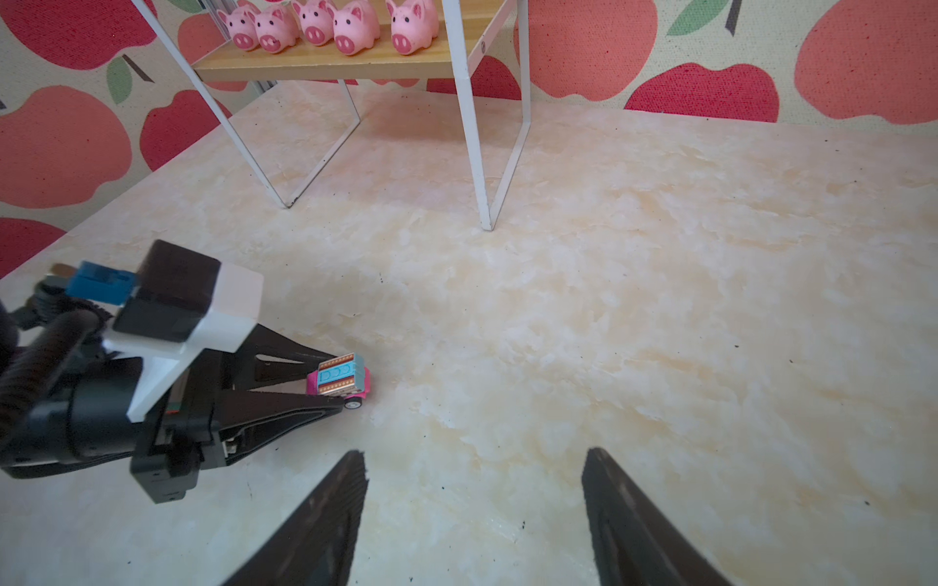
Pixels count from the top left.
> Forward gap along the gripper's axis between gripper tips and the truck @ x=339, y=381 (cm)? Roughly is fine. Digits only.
12
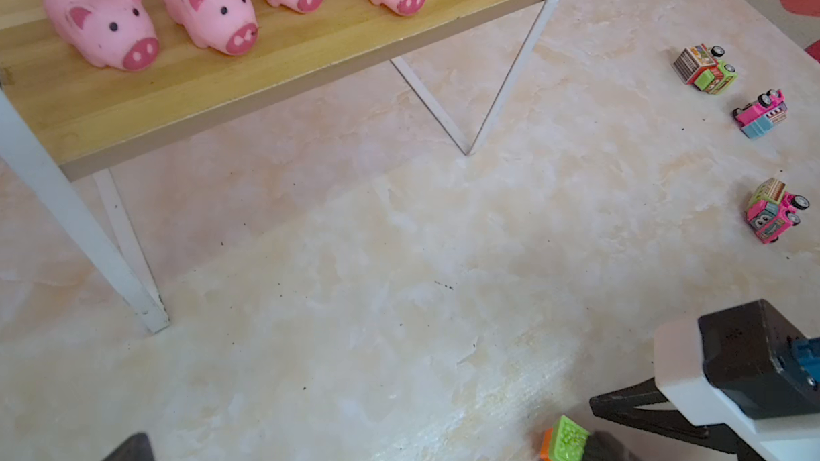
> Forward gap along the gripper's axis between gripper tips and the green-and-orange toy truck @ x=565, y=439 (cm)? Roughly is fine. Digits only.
12
